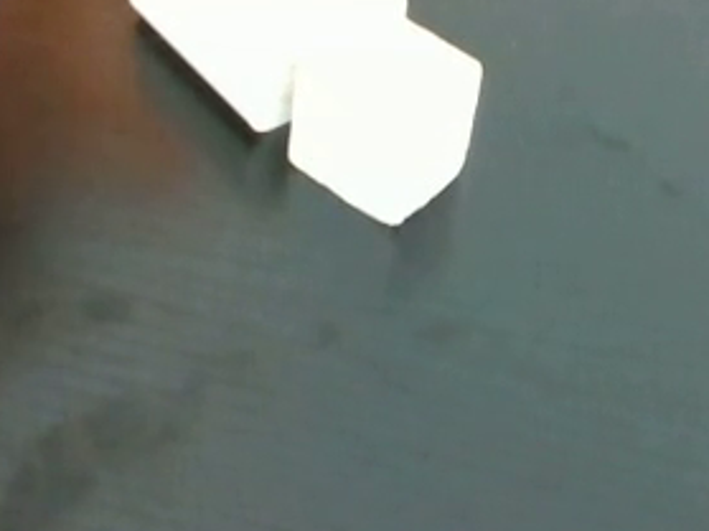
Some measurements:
Checking: how far is the spot at pixel (268,52) from my camera right now (millimetres)? Reply in plain English.
The depth is 354mm.
What's the distance from my viewpoint to the white blocks @ (316,54) (millimetres)? Reply in plain English.
It's 344mm away.
Please report the distance between the lens and the spot at pixel (458,486). In millimetres, please. Reply in plain English.
Its depth is about 312mm.
From where the camera stands, is the spot at pixel (11,176) or the spot at pixel (540,29) closer? Reply in plain English.
That would be the spot at pixel (11,176).
Looking at this photo, what's the depth of the spot at pixel (514,392) (millimetres)? Reply in plain English.
Maybe 329mm.
What's the range from the camera to the spot at pixel (608,268) (millimetres)? Reply in plain English.
About 355mm.
What's the camera's distance to the spot at pixel (311,118) (millimetres)? Reply in plain English.
Close to 351mm.
